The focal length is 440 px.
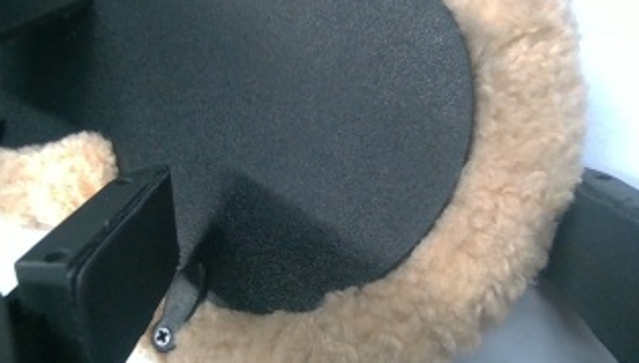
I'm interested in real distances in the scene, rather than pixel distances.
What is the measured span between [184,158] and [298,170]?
0.028 metres

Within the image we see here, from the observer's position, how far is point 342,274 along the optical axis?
8.0cm

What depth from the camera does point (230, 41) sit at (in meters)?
0.098

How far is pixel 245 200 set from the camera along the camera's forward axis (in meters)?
0.090

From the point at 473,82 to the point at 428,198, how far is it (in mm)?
23

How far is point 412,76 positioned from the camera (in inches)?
3.35

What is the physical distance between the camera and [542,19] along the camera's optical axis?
77 millimetres

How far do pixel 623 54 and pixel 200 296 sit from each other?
112 mm

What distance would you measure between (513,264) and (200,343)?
60mm

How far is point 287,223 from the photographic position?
0.085m

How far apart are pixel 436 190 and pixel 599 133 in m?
0.054

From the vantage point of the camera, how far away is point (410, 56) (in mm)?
91

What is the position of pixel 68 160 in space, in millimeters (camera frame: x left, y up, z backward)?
(61, 5, -106)

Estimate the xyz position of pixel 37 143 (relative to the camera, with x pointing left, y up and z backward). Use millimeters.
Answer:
(77, 10, -119)

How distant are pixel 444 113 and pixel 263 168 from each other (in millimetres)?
37

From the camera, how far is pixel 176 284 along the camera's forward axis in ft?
0.296

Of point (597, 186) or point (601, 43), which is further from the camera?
point (601, 43)

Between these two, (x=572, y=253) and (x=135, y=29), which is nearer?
(x=572, y=253)

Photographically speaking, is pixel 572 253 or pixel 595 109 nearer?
pixel 572 253

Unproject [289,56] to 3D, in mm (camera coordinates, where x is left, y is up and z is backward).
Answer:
(6, 26, -92)

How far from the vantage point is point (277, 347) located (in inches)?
3.11
